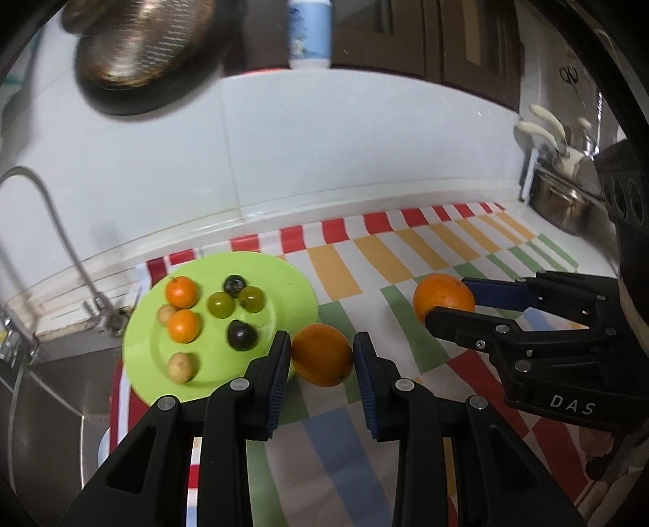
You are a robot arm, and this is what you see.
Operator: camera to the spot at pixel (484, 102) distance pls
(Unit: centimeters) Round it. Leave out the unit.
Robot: 33
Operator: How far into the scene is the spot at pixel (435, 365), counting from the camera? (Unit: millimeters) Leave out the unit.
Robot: 201
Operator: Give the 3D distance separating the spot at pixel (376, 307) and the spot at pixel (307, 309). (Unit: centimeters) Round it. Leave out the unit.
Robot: 8
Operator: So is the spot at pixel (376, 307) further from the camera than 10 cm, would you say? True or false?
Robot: True
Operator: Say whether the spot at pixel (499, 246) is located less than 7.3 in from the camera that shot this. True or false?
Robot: False
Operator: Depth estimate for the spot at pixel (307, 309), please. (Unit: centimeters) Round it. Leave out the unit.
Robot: 24
